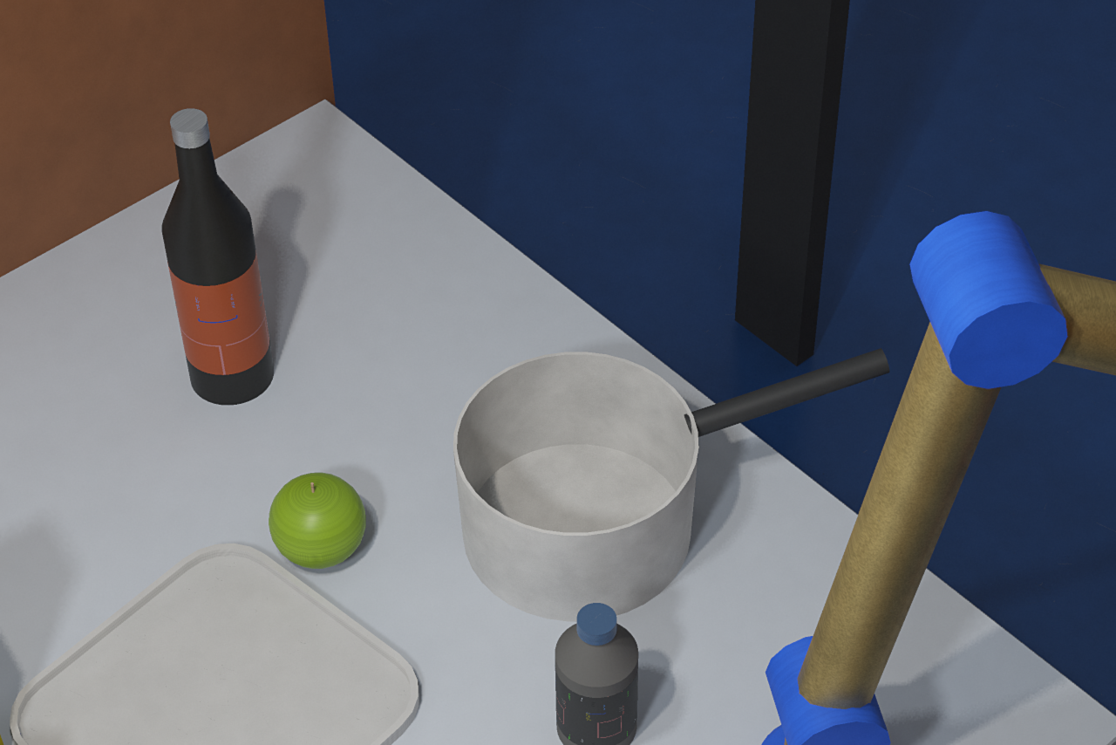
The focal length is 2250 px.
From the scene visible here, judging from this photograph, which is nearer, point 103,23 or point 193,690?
point 193,690

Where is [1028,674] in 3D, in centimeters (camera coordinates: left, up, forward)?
(-37.8, -24.3, 180.9)

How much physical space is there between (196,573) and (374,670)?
0.184 m

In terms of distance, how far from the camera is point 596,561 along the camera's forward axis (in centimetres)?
179.2

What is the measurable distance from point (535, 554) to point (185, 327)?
1.307 feet

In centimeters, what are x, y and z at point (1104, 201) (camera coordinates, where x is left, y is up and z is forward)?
(-84.6, 26.4, 348.5)

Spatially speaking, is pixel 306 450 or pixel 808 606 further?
pixel 306 450

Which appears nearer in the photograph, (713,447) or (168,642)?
(168,642)

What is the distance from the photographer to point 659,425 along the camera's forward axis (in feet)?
6.281

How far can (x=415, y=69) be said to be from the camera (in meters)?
3.727

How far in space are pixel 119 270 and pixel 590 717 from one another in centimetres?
71.0

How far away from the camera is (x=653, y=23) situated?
3.803 metres

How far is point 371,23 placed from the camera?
3.812 metres

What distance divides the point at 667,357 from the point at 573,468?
132.2cm

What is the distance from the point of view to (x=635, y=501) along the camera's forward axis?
1933 millimetres

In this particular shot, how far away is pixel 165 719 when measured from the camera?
178.5cm

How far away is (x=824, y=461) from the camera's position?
3.129m

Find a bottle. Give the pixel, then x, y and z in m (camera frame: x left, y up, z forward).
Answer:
(214, 274), at (0.290, 0.083, 1.902)
